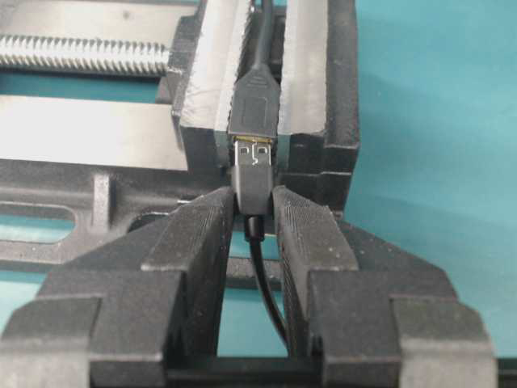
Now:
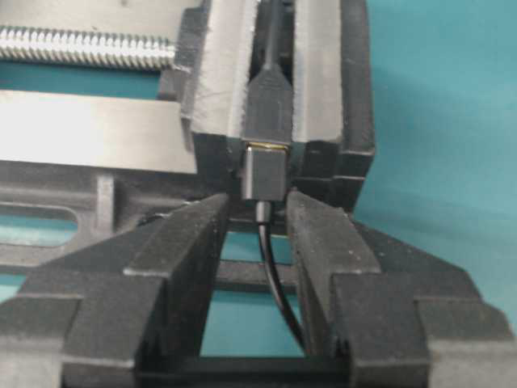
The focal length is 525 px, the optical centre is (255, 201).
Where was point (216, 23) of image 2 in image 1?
[208, 28]
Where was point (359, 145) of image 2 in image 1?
[344, 140]
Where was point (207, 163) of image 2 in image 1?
[196, 159]
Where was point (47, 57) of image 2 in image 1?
[50, 64]
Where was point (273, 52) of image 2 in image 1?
[262, 54]
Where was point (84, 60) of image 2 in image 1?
[84, 66]
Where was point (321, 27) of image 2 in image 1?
[309, 31]
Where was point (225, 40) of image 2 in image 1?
[216, 43]
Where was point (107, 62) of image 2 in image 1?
[106, 68]
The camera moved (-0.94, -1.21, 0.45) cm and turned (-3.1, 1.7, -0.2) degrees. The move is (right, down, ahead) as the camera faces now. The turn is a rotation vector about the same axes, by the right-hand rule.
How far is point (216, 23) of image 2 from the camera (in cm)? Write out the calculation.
Match in image 1: (208, 28)
Lens distortion: small
With the camera's turn undone = (208, 28) rotated by (3.1, -1.7, 0.2) degrees = (192, -5)
Parallax in y = -5 - 23 = -28 px
Pixels from centre = -5 - 201 = -206 px
Depth = (focal length · move down - pixels from centre · move ahead) / parallax = (525 · (-1.21) - (-206) · 0.45) / (-28) = (-635.25 - (-92.7)) / (-28) = -542.55 / (-28) = 19.4 cm
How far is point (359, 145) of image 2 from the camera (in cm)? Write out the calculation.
Match in image 1: (344, 140)
Lens distortion: small
With the camera's turn undone = (344, 140) rotated by (3.1, -1.7, 0.2) degrees = (329, 112)
Parallax in y = 112 - 145 = -33 px
Pixels from centre = 112 - 201 = -89 px
Depth = (focal length · move down - pixels from centre · move ahead) / parallax = (525 · (-1.21) - (-89) · 0.45) / (-33) = (-635.25 - (-40.05)) / (-33) = -595.2 / (-33) = 18.0 cm
